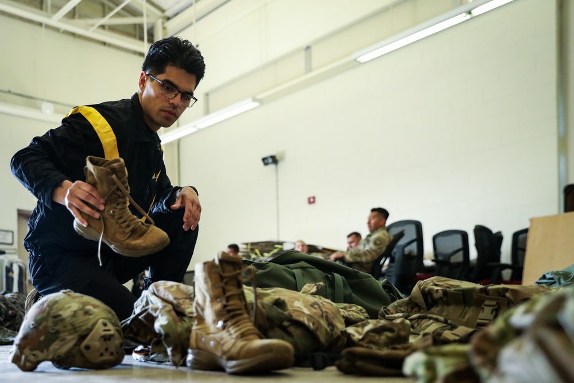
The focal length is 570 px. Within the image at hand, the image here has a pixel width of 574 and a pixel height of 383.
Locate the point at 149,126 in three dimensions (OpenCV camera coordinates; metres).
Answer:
(-0.58, -0.28, 2.41)

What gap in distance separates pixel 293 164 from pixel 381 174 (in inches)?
64.3

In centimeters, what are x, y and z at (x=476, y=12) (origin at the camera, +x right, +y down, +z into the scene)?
(170, -160, 511)

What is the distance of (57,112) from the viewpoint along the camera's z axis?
9289mm

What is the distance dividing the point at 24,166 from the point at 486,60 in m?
5.48

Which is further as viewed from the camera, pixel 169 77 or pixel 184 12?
pixel 184 12

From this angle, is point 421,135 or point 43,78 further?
point 43,78

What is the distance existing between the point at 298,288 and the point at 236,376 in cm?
75

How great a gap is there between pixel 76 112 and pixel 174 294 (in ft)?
3.29

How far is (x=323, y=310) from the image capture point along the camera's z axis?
166 centimetres

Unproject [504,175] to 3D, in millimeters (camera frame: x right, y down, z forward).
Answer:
(2301, -164, 6016)

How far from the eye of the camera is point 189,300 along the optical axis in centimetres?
161

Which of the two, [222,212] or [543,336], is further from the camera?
[222,212]

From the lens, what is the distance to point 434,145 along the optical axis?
22.0ft

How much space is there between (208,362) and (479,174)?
17.6 ft

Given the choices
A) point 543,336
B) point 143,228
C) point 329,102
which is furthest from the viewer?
point 329,102

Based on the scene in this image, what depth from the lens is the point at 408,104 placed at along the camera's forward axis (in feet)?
23.1

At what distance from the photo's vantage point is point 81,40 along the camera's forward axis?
9664 mm

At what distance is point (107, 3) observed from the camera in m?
9.62

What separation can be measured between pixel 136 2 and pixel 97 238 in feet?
28.7

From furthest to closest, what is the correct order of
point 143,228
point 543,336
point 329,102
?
1. point 329,102
2. point 143,228
3. point 543,336

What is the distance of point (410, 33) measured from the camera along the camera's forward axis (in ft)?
18.3

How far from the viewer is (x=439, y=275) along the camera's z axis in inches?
221
